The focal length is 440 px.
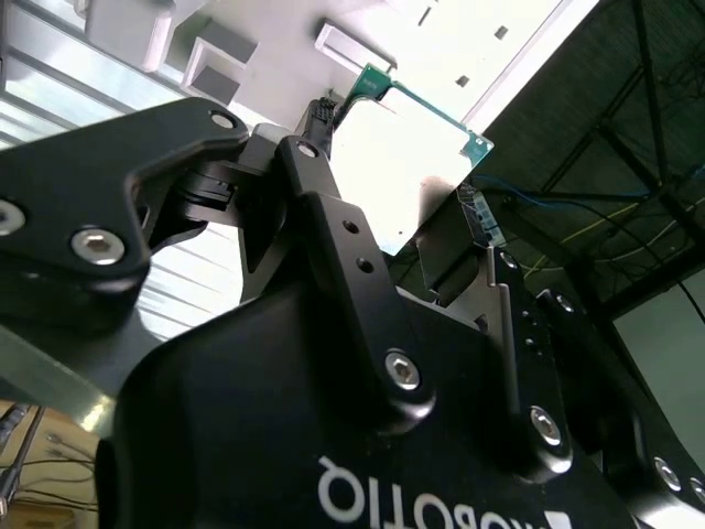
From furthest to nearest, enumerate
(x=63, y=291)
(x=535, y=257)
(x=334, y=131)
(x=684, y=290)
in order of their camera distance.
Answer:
(x=535, y=257) → (x=684, y=290) → (x=334, y=131) → (x=63, y=291)

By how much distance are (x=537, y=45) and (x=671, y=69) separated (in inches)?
43.04

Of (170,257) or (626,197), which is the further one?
(626,197)

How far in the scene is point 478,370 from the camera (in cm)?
9.2

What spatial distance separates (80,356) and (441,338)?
0.216ft

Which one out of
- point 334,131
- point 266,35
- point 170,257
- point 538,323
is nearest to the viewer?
point 538,323

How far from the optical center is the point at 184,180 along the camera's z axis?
104mm

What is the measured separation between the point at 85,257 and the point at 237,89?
0.292 m

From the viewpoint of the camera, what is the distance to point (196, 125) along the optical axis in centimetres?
10.0

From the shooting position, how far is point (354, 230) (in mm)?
94

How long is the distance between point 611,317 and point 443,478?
1432 mm

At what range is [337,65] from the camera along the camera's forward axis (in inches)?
12.42

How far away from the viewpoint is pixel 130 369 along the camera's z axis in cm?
6.3

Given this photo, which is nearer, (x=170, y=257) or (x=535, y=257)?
(x=170, y=257)

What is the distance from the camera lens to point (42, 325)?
0.060m

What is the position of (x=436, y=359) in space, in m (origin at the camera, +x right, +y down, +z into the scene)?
(0.017, 0.019, 0.088)

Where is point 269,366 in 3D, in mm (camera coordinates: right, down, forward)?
(-13, 16, 68)

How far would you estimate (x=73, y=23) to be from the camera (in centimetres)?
30.0

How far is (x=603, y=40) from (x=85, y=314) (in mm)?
1288

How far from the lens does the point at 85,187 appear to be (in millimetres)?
69

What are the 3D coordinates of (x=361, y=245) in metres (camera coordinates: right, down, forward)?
(0.002, -0.004, 0.090)

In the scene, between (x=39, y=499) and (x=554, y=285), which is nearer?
(x=39, y=499)

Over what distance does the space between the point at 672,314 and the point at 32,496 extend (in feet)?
5.940
